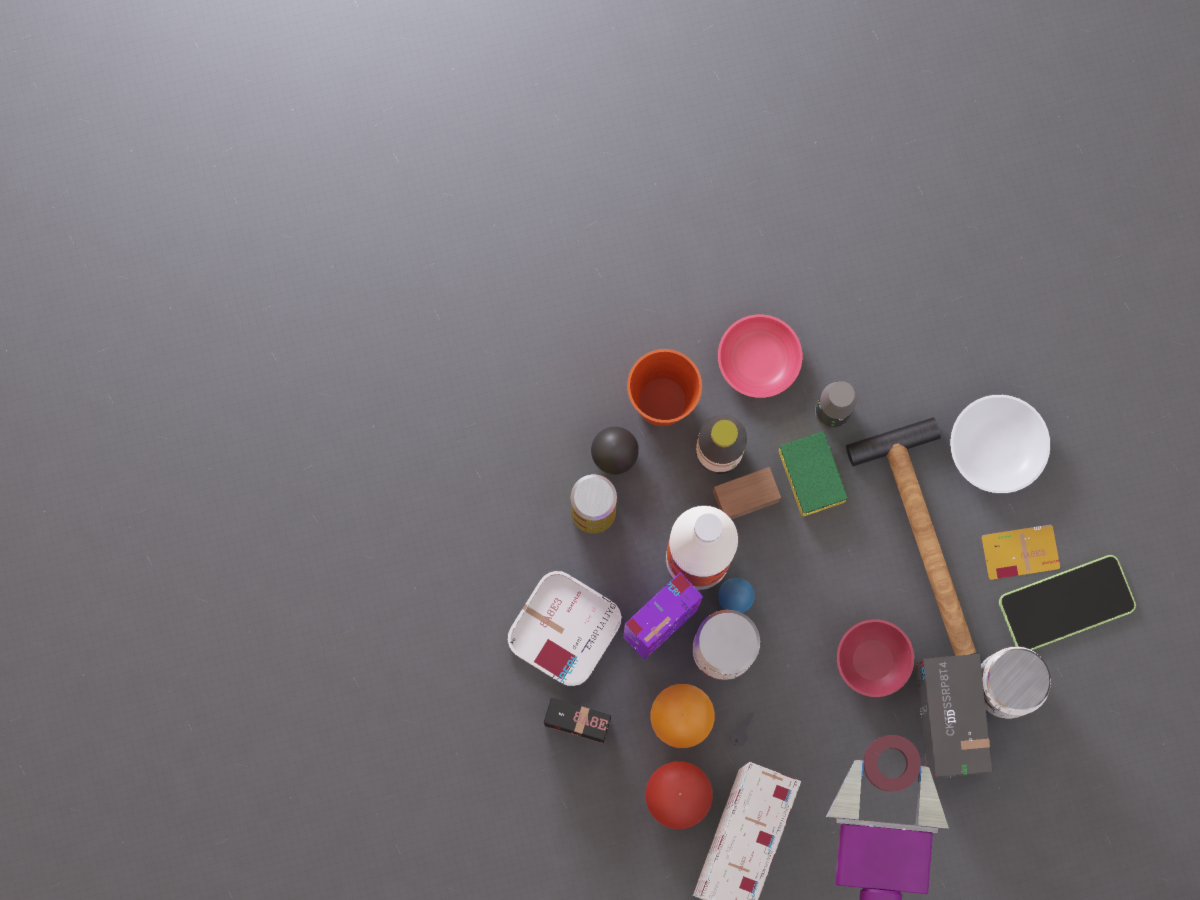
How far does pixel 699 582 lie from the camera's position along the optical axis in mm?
3197

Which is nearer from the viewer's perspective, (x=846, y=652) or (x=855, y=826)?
(x=855, y=826)

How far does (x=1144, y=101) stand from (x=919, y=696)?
780 mm

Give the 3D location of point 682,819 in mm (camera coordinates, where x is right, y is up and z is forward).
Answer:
(95, -425, 3180)

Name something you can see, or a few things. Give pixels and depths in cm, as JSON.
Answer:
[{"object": "ball", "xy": [736, 595], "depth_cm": 323.8}, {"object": "box", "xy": [577, 720], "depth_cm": 317.4}]

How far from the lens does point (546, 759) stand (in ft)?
10.667

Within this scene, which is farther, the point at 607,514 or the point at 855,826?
the point at 607,514

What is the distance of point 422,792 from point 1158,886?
0.868m

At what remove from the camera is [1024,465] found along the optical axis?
329.8cm

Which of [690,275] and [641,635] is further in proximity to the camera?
[690,275]

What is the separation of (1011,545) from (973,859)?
0.373m

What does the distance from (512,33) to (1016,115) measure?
62.3cm

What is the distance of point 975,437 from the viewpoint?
3307 millimetres

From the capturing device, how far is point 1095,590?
3275 mm

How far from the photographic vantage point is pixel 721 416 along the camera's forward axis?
3.212 meters

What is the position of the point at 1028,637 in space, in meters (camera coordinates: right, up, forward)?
(0.506, -0.222, 3.267)

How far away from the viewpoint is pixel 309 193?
335.3cm

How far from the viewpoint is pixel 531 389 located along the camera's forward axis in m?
3.318
